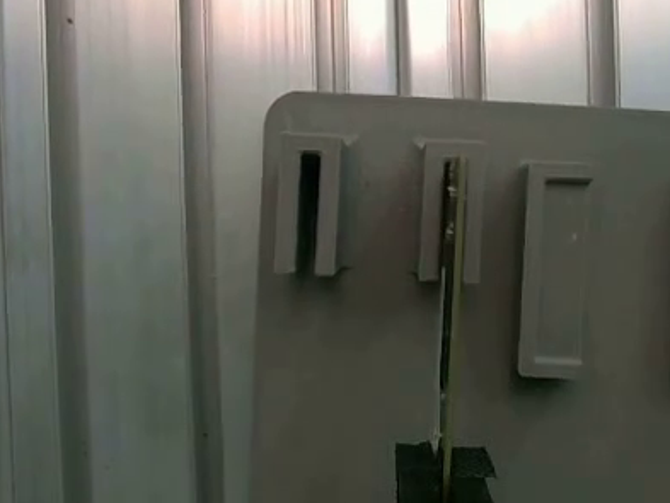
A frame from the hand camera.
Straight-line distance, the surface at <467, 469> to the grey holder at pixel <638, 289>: 0.078m.
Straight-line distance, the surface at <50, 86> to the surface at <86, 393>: 0.092m.
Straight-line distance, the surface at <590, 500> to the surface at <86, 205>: 0.169m.
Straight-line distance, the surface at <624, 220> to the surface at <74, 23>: 0.171m.
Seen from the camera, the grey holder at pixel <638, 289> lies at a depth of 0.184m.
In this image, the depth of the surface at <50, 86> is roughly 0.206m.
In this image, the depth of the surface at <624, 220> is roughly 0.183m.
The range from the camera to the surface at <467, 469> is 0.145m.
